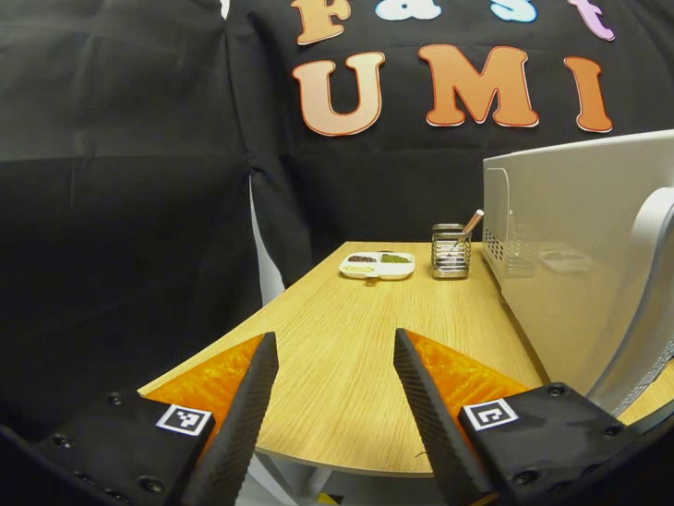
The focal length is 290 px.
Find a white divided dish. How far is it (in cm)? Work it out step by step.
Position in the image: (356, 270)
Endpoints: (339, 265), (415, 265)
Span in the image = 415 − 339 = 76 px
Physical span ≈ 16.8 cm
Depth = focal length × physical span ÷ span in the image = 290 × 16.8 ÷ 76 = 64.1 cm
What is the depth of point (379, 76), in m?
0.859
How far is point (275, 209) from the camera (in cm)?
107.8
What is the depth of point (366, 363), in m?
0.285
